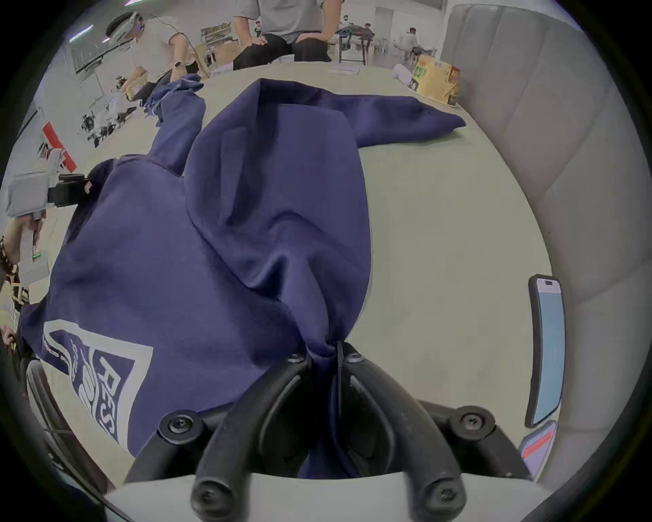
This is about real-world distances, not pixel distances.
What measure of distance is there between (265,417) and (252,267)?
93 mm

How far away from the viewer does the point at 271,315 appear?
0.385 feet

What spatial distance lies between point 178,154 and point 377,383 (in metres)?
0.283

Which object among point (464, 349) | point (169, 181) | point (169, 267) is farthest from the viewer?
point (169, 181)

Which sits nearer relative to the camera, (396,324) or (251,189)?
(396,324)

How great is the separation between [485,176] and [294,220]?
0.252m

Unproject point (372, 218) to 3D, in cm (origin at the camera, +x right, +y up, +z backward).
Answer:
(3.6, 3.3, -14.3)

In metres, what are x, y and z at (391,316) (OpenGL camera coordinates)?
(0.041, -0.035, -0.115)

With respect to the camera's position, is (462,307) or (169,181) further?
(169,181)

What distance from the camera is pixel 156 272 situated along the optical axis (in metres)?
0.123

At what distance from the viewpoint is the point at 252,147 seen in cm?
15.1

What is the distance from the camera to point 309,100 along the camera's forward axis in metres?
0.189

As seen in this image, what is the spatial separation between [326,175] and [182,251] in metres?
0.136

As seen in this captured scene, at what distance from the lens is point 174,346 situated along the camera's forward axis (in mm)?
111

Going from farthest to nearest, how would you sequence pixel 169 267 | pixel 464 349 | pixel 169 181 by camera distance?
pixel 169 181 > pixel 169 267 > pixel 464 349

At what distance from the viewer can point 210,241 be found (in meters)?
0.127

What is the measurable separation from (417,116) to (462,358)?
10.54 inches

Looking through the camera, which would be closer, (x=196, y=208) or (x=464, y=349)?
(x=464, y=349)

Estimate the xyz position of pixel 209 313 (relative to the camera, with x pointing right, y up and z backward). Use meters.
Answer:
(-0.082, -0.036, -0.116)

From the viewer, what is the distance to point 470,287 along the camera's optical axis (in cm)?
12.2

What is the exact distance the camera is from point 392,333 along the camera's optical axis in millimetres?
111

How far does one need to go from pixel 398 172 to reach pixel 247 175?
0.139 metres

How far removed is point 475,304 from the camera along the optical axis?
0.117 meters
